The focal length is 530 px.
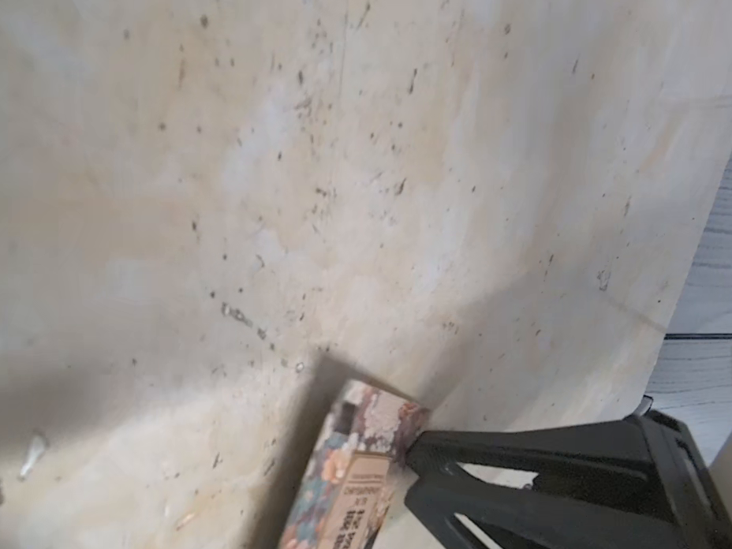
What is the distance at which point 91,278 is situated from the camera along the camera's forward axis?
83 millimetres

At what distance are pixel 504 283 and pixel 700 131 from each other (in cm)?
28.3

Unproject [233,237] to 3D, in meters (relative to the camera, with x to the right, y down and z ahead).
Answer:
(-0.028, -0.007, 0.108)

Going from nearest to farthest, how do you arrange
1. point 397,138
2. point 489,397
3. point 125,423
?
point 125,423
point 397,138
point 489,397

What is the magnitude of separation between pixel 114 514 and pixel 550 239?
21.7cm

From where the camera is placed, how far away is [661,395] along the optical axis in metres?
0.662

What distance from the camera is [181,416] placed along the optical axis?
0.106m

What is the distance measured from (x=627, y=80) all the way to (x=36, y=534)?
289mm

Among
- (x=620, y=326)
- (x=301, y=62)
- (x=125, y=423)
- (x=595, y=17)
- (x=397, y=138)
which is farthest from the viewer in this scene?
(x=620, y=326)

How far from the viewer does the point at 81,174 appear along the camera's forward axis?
0.260 feet

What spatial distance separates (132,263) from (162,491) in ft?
0.162

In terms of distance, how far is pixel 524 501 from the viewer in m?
0.174

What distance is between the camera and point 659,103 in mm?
335

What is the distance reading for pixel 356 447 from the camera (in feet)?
0.524

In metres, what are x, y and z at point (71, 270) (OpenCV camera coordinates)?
(-0.048, -0.001, 0.080)

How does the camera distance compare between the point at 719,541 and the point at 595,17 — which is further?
the point at 595,17

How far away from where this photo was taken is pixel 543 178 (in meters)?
0.234

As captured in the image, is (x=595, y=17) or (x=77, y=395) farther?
(x=595, y=17)

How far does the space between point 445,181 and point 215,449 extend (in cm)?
10.2

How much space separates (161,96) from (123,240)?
0.076 feet

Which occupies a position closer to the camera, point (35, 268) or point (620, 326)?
point (35, 268)

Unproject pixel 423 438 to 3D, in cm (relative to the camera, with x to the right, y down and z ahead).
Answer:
(1.9, 5.6, 19.1)

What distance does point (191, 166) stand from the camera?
0.096 metres
